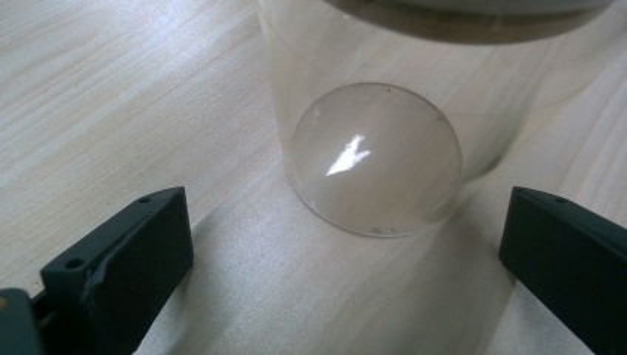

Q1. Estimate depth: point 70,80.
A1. 13 cm

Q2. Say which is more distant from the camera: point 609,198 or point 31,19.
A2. point 31,19

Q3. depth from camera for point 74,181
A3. 11 cm

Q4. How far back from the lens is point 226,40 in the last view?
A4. 14 cm

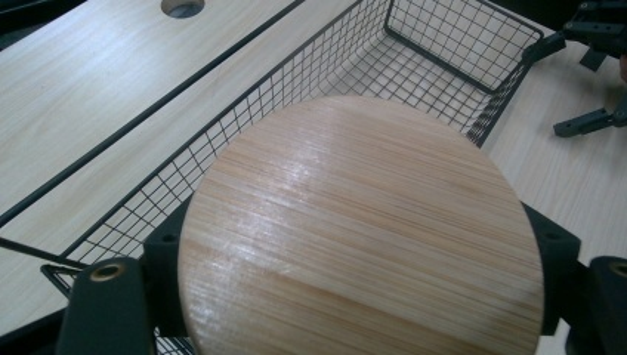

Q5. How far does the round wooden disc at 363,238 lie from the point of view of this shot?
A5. 6 cm

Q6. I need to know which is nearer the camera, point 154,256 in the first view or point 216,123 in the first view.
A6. point 154,256 in the first view

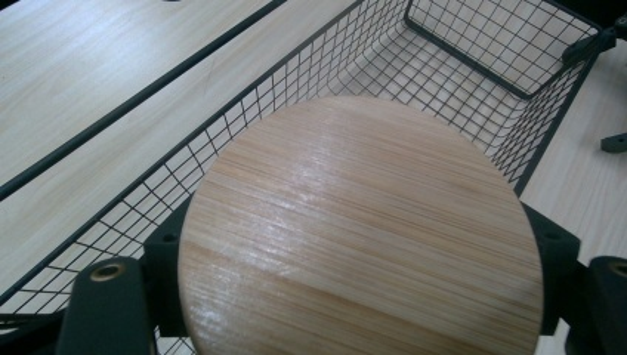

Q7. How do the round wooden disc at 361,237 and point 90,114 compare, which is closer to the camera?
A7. the round wooden disc at 361,237

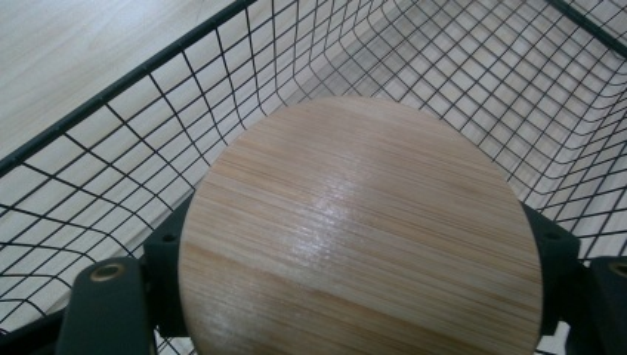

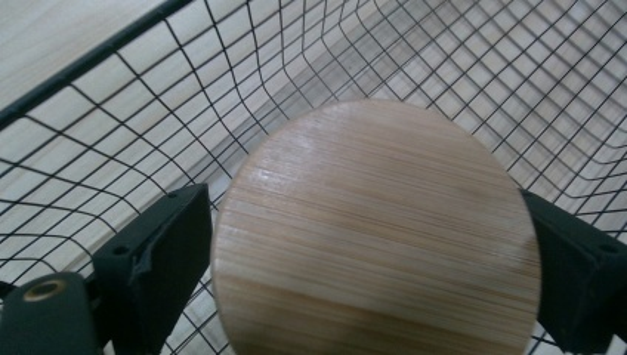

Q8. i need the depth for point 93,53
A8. 8 cm

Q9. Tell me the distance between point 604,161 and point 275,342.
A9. 20 cm

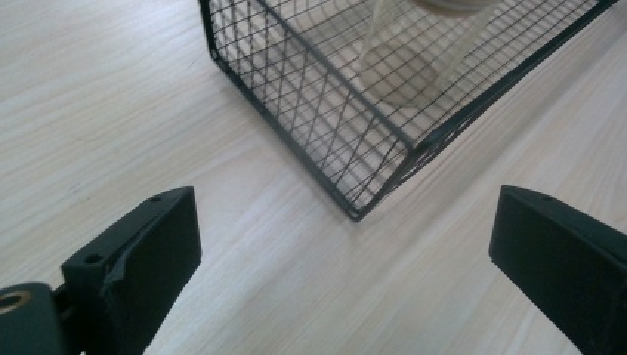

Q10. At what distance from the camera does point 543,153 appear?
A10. 23 cm

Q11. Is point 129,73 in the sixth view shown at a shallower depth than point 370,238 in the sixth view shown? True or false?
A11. false

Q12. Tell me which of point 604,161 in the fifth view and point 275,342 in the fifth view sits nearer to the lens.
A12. point 275,342 in the fifth view

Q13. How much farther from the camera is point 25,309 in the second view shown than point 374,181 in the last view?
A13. 3 cm

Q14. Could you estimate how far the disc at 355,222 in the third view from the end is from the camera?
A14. 7 cm

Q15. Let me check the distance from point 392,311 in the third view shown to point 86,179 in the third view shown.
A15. 25 cm

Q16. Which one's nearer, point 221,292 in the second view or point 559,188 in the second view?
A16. point 221,292 in the second view

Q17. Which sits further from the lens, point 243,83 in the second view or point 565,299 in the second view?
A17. point 243,83 in the second view

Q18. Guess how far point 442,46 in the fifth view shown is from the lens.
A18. 18 cm

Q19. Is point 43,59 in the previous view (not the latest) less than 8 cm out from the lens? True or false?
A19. false

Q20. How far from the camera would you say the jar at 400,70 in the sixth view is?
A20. 20 cm

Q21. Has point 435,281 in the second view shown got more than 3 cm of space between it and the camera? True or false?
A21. true

